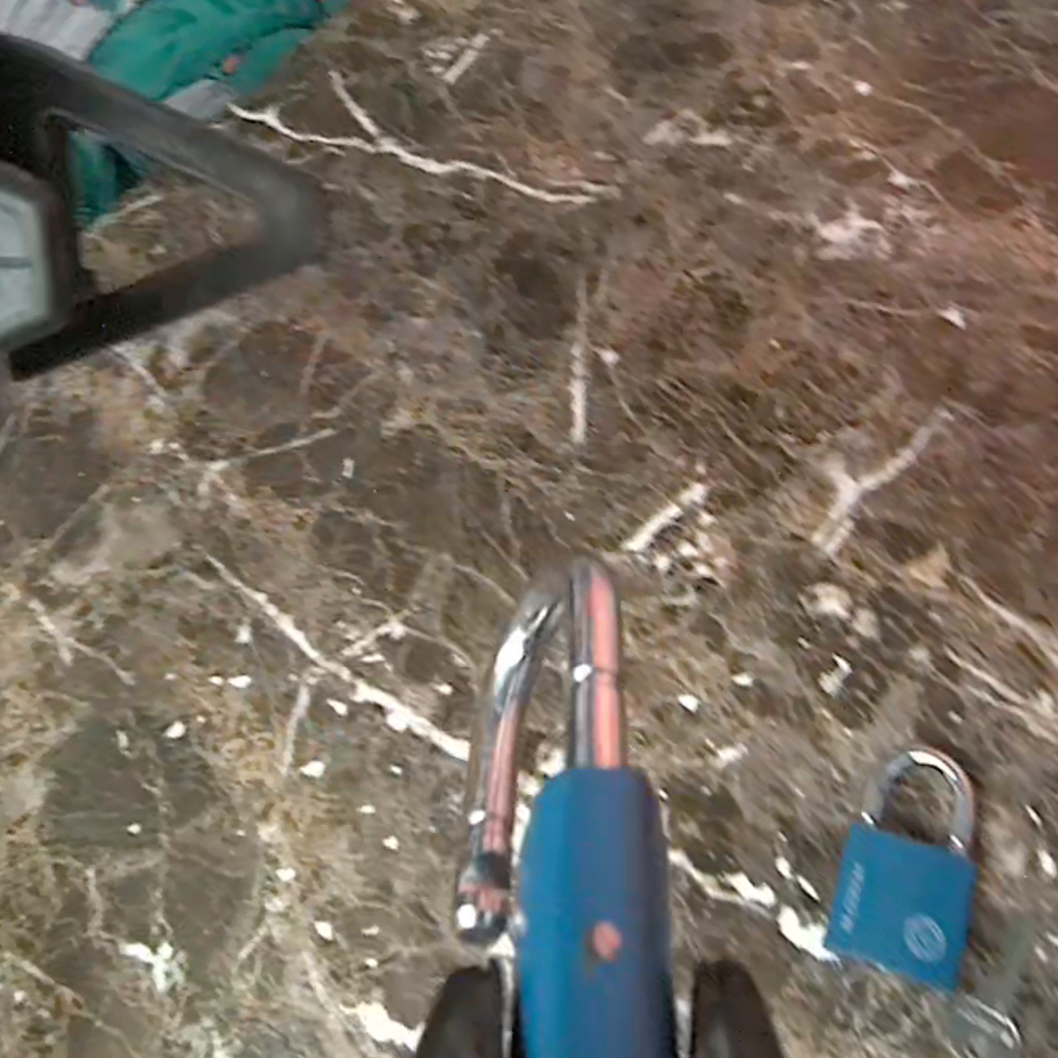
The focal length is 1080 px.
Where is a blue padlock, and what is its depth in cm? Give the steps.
Location: (908, 888)
Endpoints: (887, 971), (940, 754)
Size in the image = sqrt((940 - 887)^2 + (971 - 754)^2) = 223 px
Actual size: about 6.4 cm
Distance = focal length * actual size / size in the image = 1080 * 6.4 / 223 = 31.0 cm
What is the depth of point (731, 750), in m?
0.358
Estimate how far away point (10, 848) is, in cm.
42.8
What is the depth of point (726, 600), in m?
0.388
